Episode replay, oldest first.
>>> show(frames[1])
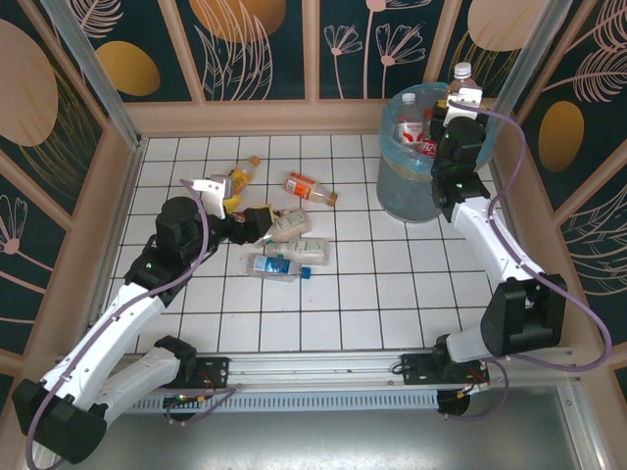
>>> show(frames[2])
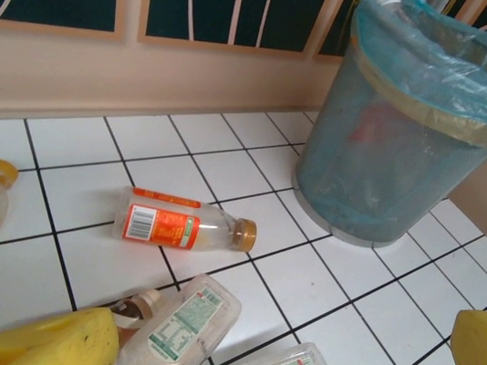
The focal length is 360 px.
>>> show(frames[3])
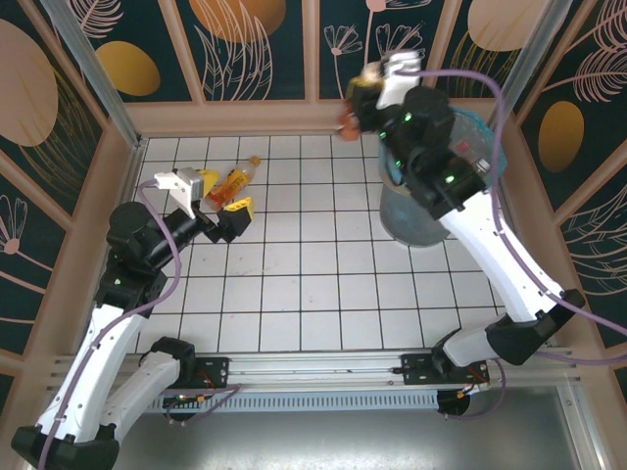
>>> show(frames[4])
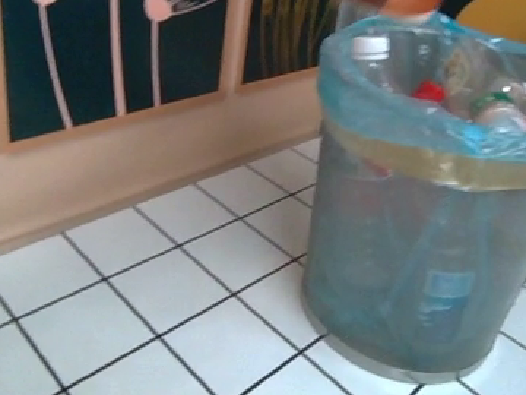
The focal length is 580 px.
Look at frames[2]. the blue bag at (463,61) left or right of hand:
Right
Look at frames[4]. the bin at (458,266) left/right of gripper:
Right
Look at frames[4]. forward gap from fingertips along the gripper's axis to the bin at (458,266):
31.3 centimeters
